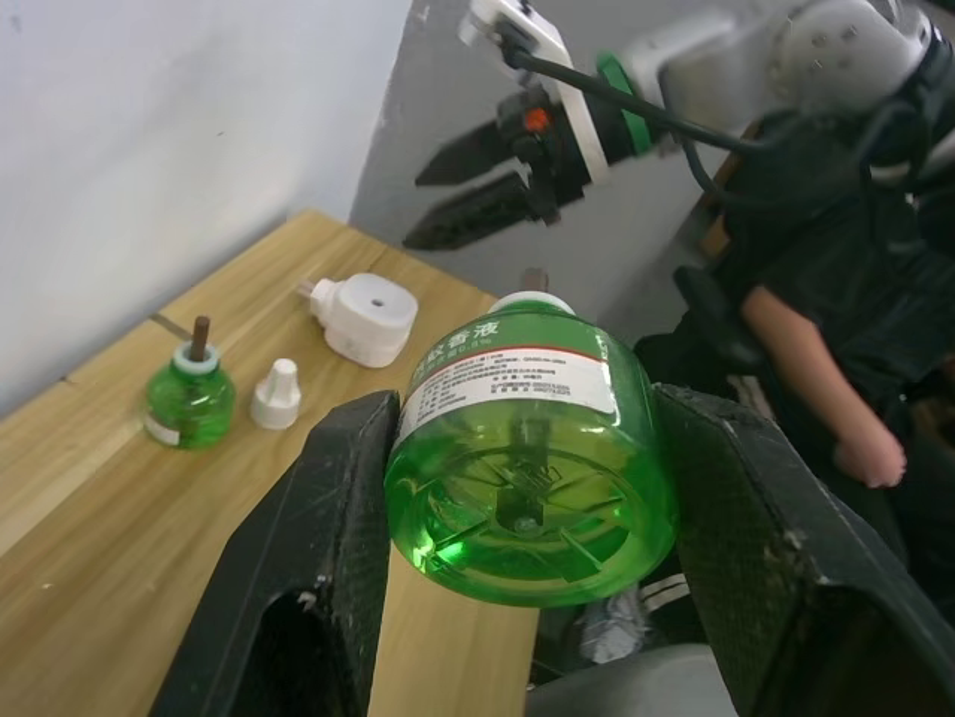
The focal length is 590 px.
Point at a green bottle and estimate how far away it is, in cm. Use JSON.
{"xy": [525, 450], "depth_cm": 7.9}
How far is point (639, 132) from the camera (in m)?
0.286
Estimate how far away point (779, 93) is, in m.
0.279
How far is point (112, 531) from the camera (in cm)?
28.0
